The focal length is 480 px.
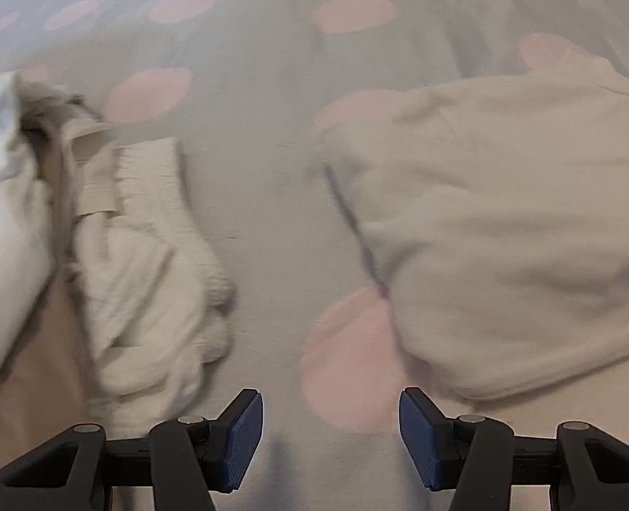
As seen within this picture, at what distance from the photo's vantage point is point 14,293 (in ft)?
0.567

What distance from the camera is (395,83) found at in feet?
1.049

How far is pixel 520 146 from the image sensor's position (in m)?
0.279

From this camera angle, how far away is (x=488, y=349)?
19.4cm

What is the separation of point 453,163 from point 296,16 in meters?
0.222

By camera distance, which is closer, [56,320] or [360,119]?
[56,320]

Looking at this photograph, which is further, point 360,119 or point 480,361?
point 360,119

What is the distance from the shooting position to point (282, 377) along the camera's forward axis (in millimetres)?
216

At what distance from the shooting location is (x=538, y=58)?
1.094 feet

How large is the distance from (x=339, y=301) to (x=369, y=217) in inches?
1.71

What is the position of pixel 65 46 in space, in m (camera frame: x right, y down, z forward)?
(-0.261, -0.223, 0.423)

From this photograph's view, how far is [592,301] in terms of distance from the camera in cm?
20.3

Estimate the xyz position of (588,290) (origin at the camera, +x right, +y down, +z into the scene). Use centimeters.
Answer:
(13.0, 1.5, 20.3)

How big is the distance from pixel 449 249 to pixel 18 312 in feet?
0.611

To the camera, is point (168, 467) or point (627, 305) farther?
point (627, 305)

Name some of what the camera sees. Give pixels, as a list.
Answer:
- cream garment [574, 217]

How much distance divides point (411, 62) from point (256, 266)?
19.9 centimetres

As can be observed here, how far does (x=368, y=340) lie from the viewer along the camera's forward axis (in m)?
0.221
